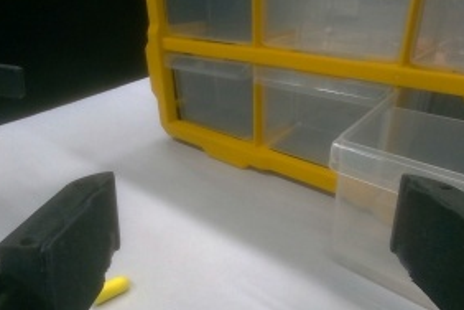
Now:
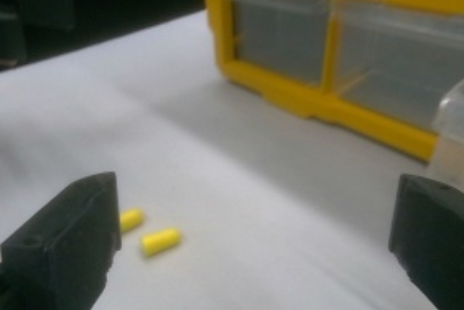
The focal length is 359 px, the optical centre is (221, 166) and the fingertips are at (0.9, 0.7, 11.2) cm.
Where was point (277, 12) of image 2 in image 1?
[212, 78]
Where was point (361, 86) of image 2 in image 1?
[288, 137]
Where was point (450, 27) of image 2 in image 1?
[344, 88]
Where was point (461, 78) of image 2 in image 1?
[349, 125]
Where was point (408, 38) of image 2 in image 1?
[319, 97]
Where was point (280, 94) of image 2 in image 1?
[220, 148]
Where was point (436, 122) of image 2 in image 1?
[330, 164]
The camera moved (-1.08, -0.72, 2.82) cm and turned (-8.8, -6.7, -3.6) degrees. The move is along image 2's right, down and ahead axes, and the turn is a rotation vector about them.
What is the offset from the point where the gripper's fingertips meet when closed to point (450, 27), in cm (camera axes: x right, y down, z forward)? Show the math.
In image 1: (344, 88)
Lens distortion: small
With the camera's turn undone = (344, 88) rotated by (8.8, 6.7, 3.6) degrees = (407, 32)
Disparity in x = 407 - 450 = -43 px
Pixels from centre = 407 - 221 = 186 px
Depth = (focal length × move right - pixels from centre × move ahead) / disparity = (359 × (-1.08) - 186 × 2.82) / (-43) = (-387.72 - 524.52) / (-43) = -912.24 / (-43) = 21.2 cm
Right of the camera = (x - centre x) × depth / focal length = (450 - 221) × 21.2 / 359 = 13.5 cm
Down from the camera = (y - centre y) × depth / focal length = (27 - 166) × 21.2 / 359 = -8.2 cm
Offset = (right, down, depth) - fingertips = (13.5, -8.2, 21.2) - (0.9, 0.7, 11.2) = (12.6, -8.9, 10.0) cm
Would closing now pinch that exact spot? no
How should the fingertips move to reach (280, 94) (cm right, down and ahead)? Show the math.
In image 1: (220, 148)
Lens distortion: small, but the shift is too small to rely on once the turn is undone
Estimated depth ≈ 33.8 cm
Right of the camera = (x - centre x) × depth / focal length = (280 - 221) × 33.8 / 359 = 5.6 cm
Down from the camera = (y - centre y) × depth / focal length = (94 - 166) × 33.8 / 359 = -6.8 cm
Offset = (right, down, depth) - fingertips = (5.6, -6.8, 33.8) - (0.9, 0.7, 11.2) = (4.7, -7.5, 22.6) cm
Would closing now pinch that exact spot? no
